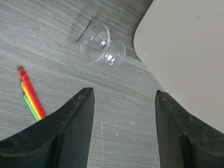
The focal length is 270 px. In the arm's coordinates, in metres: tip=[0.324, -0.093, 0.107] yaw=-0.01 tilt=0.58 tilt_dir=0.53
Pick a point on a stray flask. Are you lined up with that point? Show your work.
Stray flask: at (101, 45)
Spot straight below the gripper: (67, 26)
Error right in the picture ≈ 0.028 m
Error up in the picture ≈ -0.026 m
Picture right, in the arm's axes = (cos(yaw), sin(yaw)) = (cos(-0.01), sin(-0.01)) = (1.000, -0.010)
Picture up, in the arm's axes = (-sin(yaw), cos(yaw)) = (0.010, 1.000)
Move = error right · picture right + error up · picture up = 0.028 · (1.000, -0.010) + (-0.026) · (0.010, 1.000) = (0.028, -0.026) m
Target = tip + move = (0.324, -0.093) + (0.028, -0.026) = (0.352, -0.119) m
Distance to move = √(0.028² + (-0.026)²) = 0.038 m
Lined up (within 0.02 m)? 0.038 ≥ 0.02, so no
